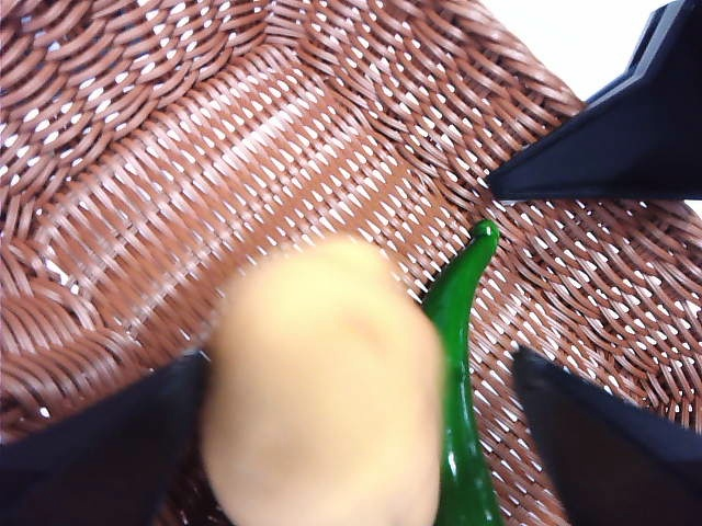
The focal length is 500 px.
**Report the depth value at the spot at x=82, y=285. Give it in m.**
Around 0.175 m.

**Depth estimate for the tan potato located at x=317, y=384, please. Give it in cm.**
10.7 cm, roughly.

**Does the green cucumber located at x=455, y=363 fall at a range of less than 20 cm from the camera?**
Yes

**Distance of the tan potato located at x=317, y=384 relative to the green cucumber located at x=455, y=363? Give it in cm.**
Looks like 5.8 cm.

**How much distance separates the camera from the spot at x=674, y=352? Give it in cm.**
Its depth is about 19.8 cm.

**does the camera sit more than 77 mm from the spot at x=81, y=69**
Yes

